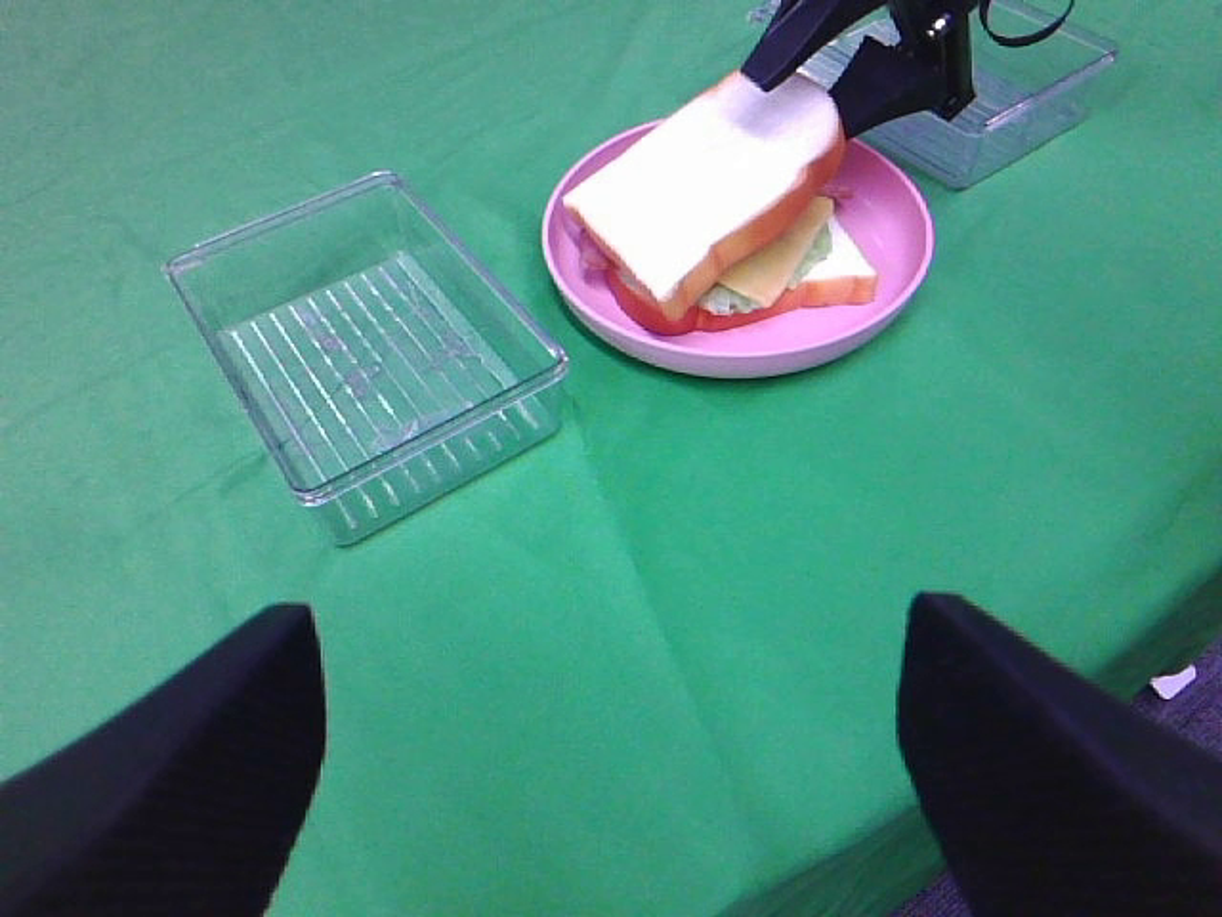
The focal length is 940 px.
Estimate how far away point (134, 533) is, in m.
0.438
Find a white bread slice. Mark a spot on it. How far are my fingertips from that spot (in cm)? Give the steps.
Where the fingertips would meet: pixel (606, 664), depth ≈ 12.1 cm
White bread slice: pixel (715, 182), depth ≈ 48.8 cm
Ahead = object depth - fingertip depth = 48.8 - 12.1 = 36.7 cm
Right of the fingertips ≈ 5.6 cm
Down from the fingertips ≈ -15.3 cm
Distance = sqrt(ahead^2 + right^2 + down^2) = sqrt(36.7^2 + 5.6^2 + (-15.3)^2) = 40.2 cm
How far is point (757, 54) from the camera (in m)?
0.445
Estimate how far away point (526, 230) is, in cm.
56.9
